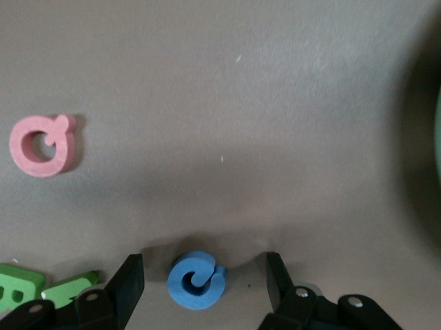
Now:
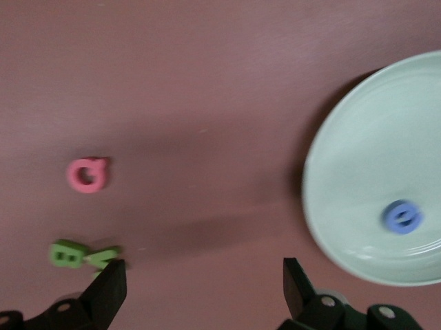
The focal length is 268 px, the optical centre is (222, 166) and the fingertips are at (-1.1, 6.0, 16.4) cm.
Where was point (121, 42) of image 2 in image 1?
out of view
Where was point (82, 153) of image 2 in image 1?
[36, 109]
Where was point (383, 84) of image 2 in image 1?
out of view
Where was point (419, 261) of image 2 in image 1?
out of view
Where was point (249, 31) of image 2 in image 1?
out of view
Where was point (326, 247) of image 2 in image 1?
out of view
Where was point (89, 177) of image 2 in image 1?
[47, 149]
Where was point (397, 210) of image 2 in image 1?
out of view
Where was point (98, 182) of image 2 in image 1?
[62, 158]
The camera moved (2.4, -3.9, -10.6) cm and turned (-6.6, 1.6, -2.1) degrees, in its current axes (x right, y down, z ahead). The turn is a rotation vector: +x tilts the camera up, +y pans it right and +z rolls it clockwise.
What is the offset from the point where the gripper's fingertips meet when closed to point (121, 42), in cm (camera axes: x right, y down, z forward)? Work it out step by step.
Same point in image 1: out of view, so can't triangulate
Depth ≈ 21.9 cm
Right of the camera = (x − centre x) × depth ÷ focal length = (121 − 222) × 21.9 ÷ 268 = -8.3 cm
Down from the camera = (y − centre y) × depth ÷ focal length = (42 − 166) × 21.9 ÷ 268 = -10.1 cm
Offset = (right, down, depth) − fingertips = (-8.3, -10.1, 21.9) − (-1.1, 6.0, 16.4) = (-7.2, -16.1, 5.5) cm
Between the fingers? no
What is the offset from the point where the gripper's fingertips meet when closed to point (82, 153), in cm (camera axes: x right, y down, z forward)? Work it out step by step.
Same point in image 1: (36, 109)
Lens distortion: small
Without the rotation = (36, 109) rotated by (6.6, -1.6, 2.1) degrees = (21, 67)
Parallax in y = 67 − 153 = -86 px
Pixels from centre = 67 − 166 = -99 px
Depth = (focal length × move down − pixels from centre × move ahead) ÷ parallax = (268 × (-3.9) − (-99) × (-10.6)) ÷ (-86) = (-1045.2 − 1049.4) ÷ (-86) = -2094.6 ÷ (-86) = 24.4 cm
Right of the camera ≈ -12.9 cm
Down from the camera ≈ -1.1 cm
Offset = (right, down, depth) − fingertips = (-12.9, -1.1, 24.4) − (-1.1, 6.0, 16.4) = (-11.8, -7.1, 8.0) cm
Between the fingers? no
